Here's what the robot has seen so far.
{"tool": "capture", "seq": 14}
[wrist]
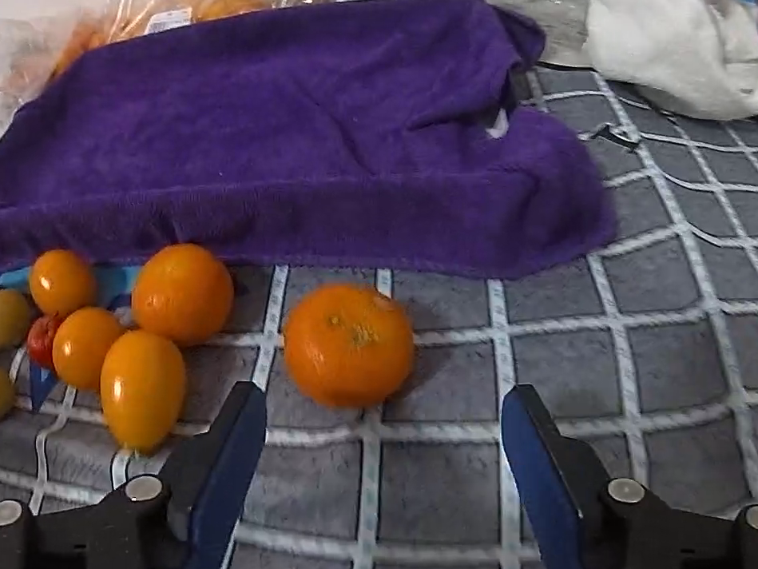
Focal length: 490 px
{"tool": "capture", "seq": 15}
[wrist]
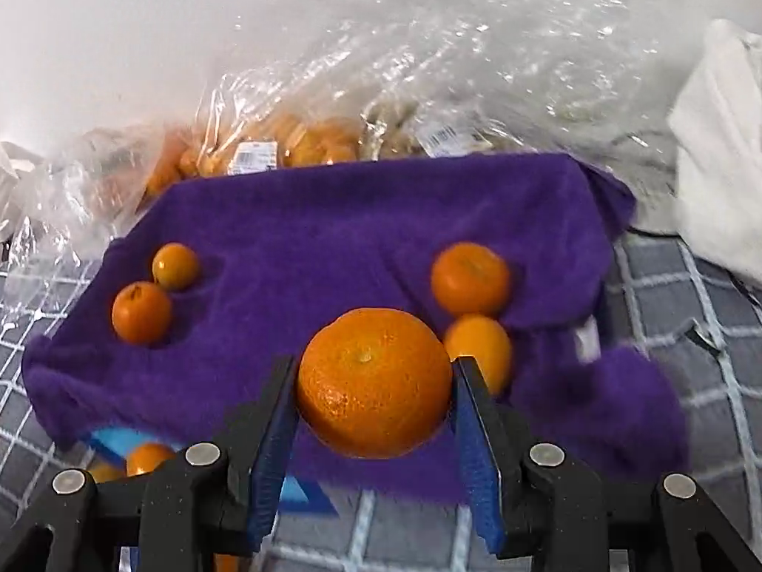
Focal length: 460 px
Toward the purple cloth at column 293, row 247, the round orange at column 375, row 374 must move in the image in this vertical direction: up.
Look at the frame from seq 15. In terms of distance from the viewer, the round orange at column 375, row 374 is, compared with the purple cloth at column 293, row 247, closer.
